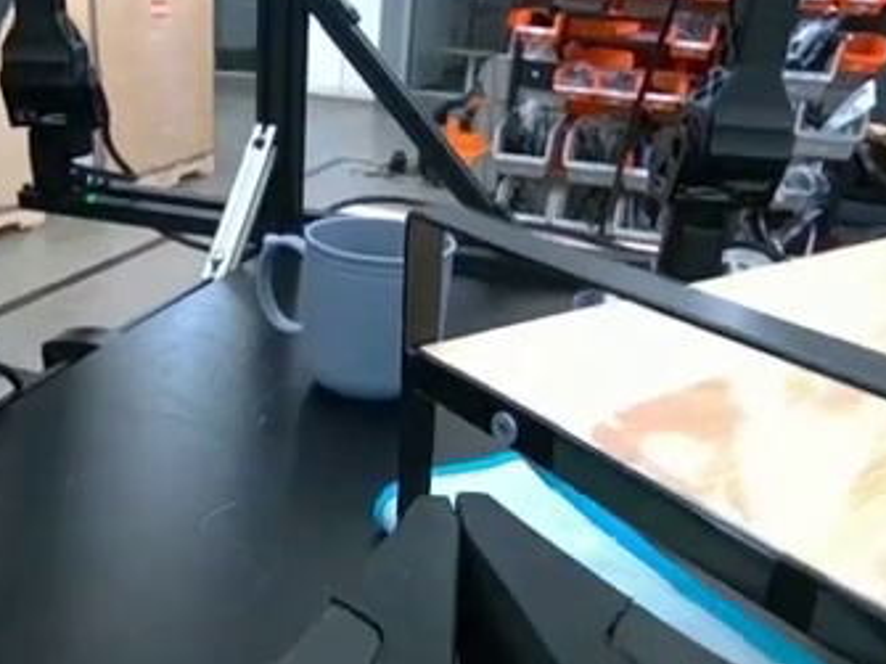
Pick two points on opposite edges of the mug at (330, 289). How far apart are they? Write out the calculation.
True size ≈ 10.3 cm
Edges: (330, 218), (330, 390)
Size in the image = 390 - 218 = 172 px
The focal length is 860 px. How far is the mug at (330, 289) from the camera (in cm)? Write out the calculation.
Distance = focal length · true size / size in the image = 860 · 10.3 / 172 = 51.5 cm
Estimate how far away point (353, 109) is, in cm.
478.4
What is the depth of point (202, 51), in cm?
377.9
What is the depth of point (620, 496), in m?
0.164
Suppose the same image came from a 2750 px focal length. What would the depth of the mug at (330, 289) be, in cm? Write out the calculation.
Distance = focal length · true size / size in the image = 2750 · 10.3 / 172 = 164.7 cm
